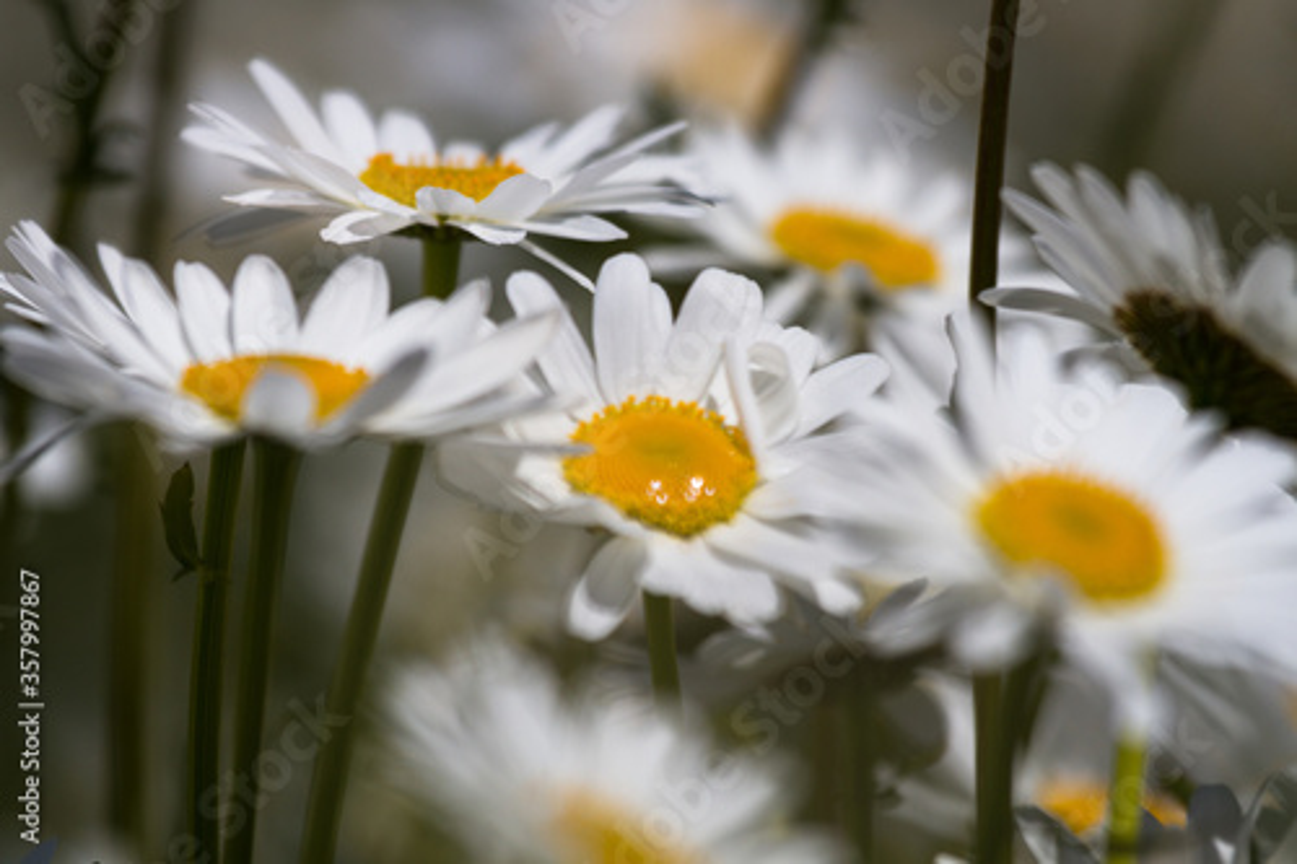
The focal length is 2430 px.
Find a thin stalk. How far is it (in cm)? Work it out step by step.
Pixel: (128, 639)
Edge pixels: (133, 426), (133, 847)
Size in pixels = 847 - 426 = 421 px
Real size ≈ 5.2 cm
Depth = focal length · real size / size in pixels = 2430 · 5.2 / 421 = 30.0 cm
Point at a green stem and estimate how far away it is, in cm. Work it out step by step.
Pixel: (369, 600)
Edge pixels: (312, 860), (447, 237)
Size in pixels = √((447 - 312)² + (860 - 237)²) = 637 px
Real size ≈ 5.8 cm
Depth = focal length · real size / size in pixels = 2430 · 5.8 / 637 = 22.1 cm
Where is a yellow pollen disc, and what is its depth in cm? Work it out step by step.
Pixel: (665, 463)
Edge pixels: (571, 439), (756, 483)
Size in pixels = √((756 - 571)² + (483 - 439)²) = 190 px
Real size ≈ 1.7 cm
Depth = focal length · real size / size in pixels = 2430 · 1.7 / 190 = 21.7 cm
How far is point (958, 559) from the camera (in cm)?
18.8
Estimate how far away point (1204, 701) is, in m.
0.209
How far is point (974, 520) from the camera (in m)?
0.196
